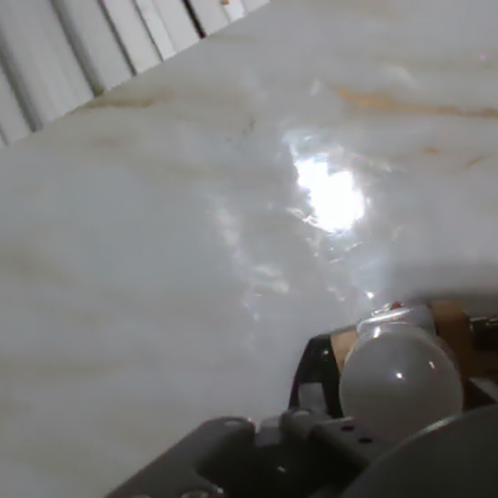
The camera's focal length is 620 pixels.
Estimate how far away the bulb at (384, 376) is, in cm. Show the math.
Actual span ≈ 4.4 cm
Edges: (340, 397), (447, 348)
Span in pixels = √((447 − 340)² + (397 − 348)²) = 118 px
Distance = focal length × actual span ÷ span in pixels = 620 × 4.4 ÷ 118 = 23.1 cm
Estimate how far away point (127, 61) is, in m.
0.376
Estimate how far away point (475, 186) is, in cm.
34.8
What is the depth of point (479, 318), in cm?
34.3
